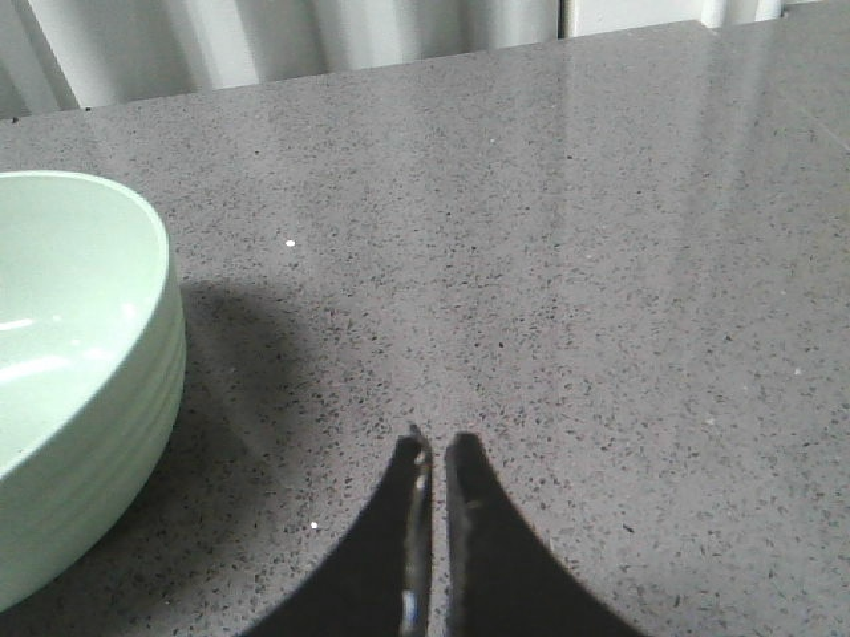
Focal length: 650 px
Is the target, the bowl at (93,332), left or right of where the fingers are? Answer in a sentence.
I'm going with left.
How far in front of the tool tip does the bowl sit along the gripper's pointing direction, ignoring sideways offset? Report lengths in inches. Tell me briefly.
Around 7.5 inches to go.
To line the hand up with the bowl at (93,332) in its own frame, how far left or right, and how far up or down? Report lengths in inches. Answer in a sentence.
Move 6.2 inches left and 2.0 inches down.
